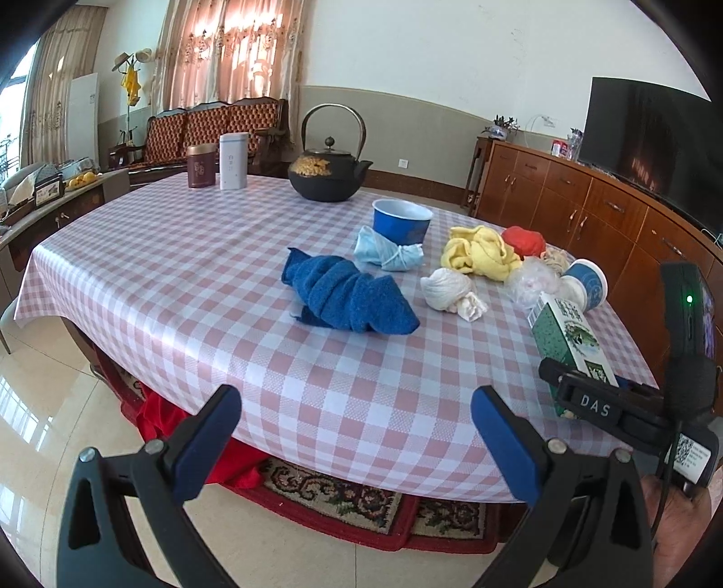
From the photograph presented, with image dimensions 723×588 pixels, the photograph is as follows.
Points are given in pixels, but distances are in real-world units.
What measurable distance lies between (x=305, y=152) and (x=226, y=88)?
2.578 m

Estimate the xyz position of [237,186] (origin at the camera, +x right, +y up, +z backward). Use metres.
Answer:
(-0.254, 0.267, -0.526)

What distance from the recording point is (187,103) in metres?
1.873

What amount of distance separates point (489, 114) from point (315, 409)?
117.08 inches

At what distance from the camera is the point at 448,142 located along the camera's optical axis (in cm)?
219.4

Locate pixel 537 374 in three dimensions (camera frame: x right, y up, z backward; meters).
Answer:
(0.160, -0.057, -0.196)

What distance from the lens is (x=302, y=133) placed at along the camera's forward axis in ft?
1.570

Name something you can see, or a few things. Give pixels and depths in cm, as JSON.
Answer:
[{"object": "carton", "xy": [571, 337], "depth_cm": 17.8}]

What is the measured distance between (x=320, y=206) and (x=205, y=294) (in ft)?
0.977

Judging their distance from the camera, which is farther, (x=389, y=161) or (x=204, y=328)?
(x=389, y=161)

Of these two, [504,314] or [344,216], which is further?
[344,216]

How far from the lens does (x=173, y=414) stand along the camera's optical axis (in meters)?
0.391

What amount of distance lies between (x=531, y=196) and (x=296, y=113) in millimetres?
2111

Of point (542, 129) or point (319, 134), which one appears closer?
point (542, 129)

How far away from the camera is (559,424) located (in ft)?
0.506

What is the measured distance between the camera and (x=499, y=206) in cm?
174.4

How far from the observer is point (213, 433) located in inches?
3.13

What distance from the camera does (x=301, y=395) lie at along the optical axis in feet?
0.567
